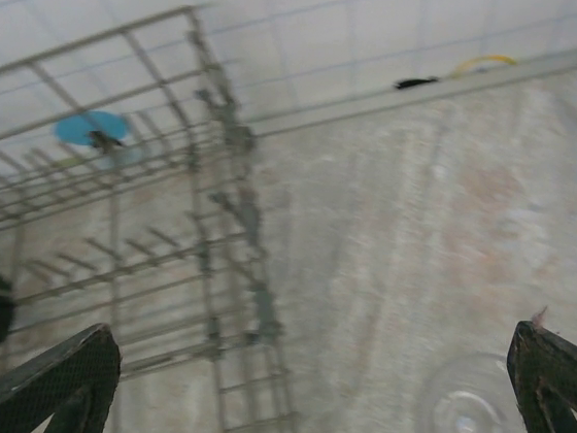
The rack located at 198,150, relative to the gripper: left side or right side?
Left!
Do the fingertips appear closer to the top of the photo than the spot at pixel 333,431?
Yes.
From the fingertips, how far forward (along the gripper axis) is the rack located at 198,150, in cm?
36.6 cm.
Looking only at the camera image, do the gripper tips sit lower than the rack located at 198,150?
Yes.
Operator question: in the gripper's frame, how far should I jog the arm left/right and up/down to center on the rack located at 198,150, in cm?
12.7 cm to the left, 8.0 cm down.
